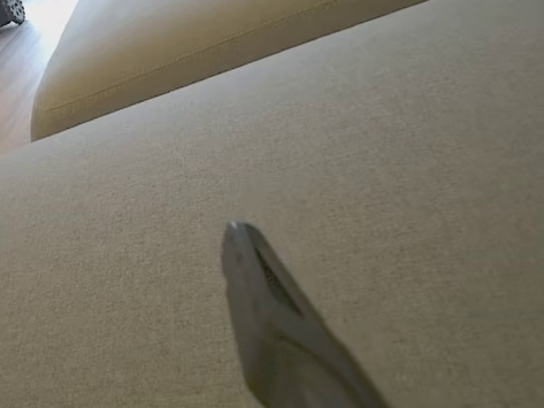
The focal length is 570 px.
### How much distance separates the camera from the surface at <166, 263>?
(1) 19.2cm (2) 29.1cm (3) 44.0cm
2

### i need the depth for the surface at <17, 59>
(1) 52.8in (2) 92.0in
2

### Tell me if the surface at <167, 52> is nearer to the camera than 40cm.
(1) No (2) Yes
1

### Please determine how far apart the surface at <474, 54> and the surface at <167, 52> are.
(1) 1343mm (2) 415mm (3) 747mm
2

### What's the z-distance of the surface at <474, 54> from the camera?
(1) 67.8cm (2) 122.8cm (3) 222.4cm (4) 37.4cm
4

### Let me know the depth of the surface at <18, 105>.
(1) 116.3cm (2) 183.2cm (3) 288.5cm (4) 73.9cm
2

